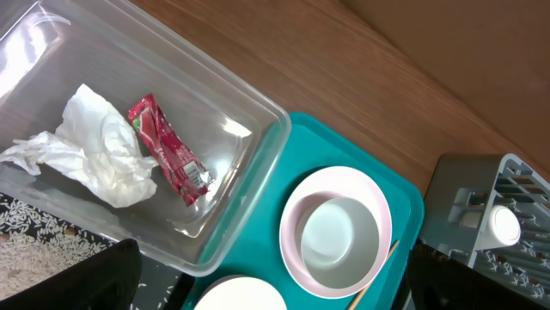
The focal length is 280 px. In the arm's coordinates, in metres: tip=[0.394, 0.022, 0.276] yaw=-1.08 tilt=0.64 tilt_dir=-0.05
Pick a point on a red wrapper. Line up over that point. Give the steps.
Red wrapper: at (186, 173)
Spot straight below the gripper: (198, 200)
Error right in the image ~ -0.014 m
Error up in the image ~ 0.031 m
Image right, in the arm's axes = (cos(yaw), sin(yaw)) = (cos(-1.08), sin(-1.08)) = (0.471, -0.882)
Image up, in the arm's axes = (-sin(yaw), cos(yaw)) = (0.882, 0.471)
Move = error right * image right + error up * image up = -0.014 * (0.471, -0.882) + 0.031 * (0.882, 0.471) = (0.021, 0.027) m
Goal = tip + move = (0.394, 0.022) + (0.021, 0.027) = (0.415, 0.049) m
Distance to move = sqrt(0.021**2 + 0.027**2) = 0.034 m
Lined up to begin with (within 0.02 m)? 0.034 >= 0.02, so no
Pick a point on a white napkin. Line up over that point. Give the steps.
White napkin: at (90, 151)
Spot straight below the gripper: (198, 200)
Error right in the image ~ -0.110 m
Error up in the image ~ 0.052 m
Image right, in the arm's axes = (cos(yaw), sin(yaw)) = (cos(-1.08), sin(-1.08)) = (0.471, -0.882)
Image up, in the arm's axes = (-sin(yaw), cos(yaw)) = (0.882, 0.471)
Move = error right * image right + error up * image up = -0.110 * (0.471, -0.882) + 0.052 * (0.882, 0.471) = (-0.006, 0.122) m
Goal = tip + move = (0.394, 0.022) + (-0.006, 0.122) = (0.388, 0.144) m
Distance to move = sqrt((-0.006)**2 + 0.122**2) = 0.122 m
Lined up to begin with (within 0.02 m)? 0.122 >= 0.02, so no
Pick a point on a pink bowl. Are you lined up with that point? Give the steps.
Pink bowl: at (337, 182)
Spot straight below the gripper: (198, 200)
Error right in the image ~ 0.202 m
Error up in the image ~ 0.021 m
Image right, in the arm's axes = (cos(yaw), sin(yaw)) = (cos(-1.08), sin(-1.08)) = (0.471, -0.882)
Image up, in the arm's axes = (-sin(yaw), cos(yaw)) = (0.882, 0.471)
Move = error right * image right + error up * image up = 0.202 * (0.471, -0.882) + 0.021 * (0.882, 0.471) = (0.114, -0.168) m
Goal = tip + move = (0.394, 0.022) + (0.114, -0.168) = (0.508, -0.146) m
Distance to move = sqrt(0.114**2 + (-0.168)**2) = 0.203 m
Lined up (within 0.02 m)? 0.203 >= 0.02, so no
